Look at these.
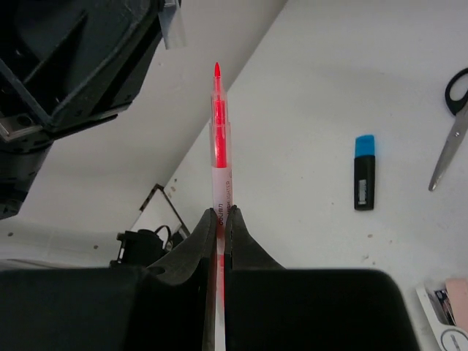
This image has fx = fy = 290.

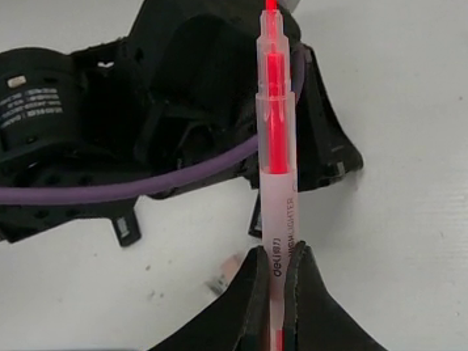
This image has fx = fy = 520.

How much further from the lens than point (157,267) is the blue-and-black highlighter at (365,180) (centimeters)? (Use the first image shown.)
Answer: Approx. 29.4 centimeters
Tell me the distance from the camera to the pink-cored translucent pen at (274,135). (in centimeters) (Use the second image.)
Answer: Approx. 12.9 centimeters
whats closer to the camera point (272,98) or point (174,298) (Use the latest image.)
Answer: Point (272,98)
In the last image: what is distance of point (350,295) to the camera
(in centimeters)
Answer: Approx. 40.2 centimeters
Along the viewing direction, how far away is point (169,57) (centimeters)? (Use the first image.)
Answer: Approx. 69.7 centimeters
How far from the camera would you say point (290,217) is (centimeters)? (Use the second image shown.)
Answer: Approx. 13.6 centimeters
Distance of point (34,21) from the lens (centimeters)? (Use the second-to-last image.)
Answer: Approx. 14.0 centimeters
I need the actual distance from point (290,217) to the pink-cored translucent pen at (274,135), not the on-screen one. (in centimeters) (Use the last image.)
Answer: Approx. 2.3 centimeters
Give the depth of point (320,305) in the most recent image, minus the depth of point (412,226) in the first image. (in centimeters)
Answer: -22.5 centimeters
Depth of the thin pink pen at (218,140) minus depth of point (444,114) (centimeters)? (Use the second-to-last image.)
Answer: Approx. -21.8 centimeters
